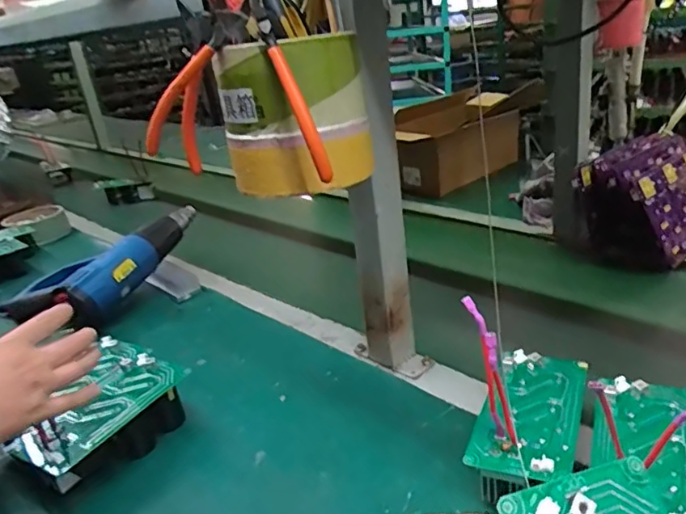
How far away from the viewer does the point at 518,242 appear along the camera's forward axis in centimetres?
96.0

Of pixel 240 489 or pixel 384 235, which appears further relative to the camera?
pixel 384 235

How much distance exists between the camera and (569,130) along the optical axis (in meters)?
0.834

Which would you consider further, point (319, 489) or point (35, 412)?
point (319, 489)

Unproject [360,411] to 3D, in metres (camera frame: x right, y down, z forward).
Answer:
(0.019, 0.160, 0.576)

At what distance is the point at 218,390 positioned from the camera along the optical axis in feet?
2.140

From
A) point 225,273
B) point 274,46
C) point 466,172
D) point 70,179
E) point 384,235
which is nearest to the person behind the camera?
point 274,46

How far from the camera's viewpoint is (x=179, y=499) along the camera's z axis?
0.514m

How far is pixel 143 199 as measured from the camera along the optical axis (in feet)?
4.714

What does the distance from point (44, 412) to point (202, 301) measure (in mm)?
415

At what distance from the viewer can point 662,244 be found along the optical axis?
763mm

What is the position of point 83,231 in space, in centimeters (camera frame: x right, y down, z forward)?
(-53.6, -5.3, 120.1)

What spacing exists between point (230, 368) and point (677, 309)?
0.576m

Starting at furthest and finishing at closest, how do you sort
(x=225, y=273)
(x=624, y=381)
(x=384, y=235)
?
(x=225, y=273), (x=384, y=235), (x=624, y=381)

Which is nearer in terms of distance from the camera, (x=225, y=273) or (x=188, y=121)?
(x=188, y=121)

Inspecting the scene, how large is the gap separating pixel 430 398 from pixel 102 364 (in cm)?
35.6

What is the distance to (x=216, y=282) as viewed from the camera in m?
0.926

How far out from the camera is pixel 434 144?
46.32 inches

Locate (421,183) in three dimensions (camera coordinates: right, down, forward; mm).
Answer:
(174, -165, 1230)

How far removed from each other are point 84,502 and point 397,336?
13.51 inches

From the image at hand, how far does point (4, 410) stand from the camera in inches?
16.58

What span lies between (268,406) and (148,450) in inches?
4.85

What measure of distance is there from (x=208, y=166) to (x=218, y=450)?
41.90 inches
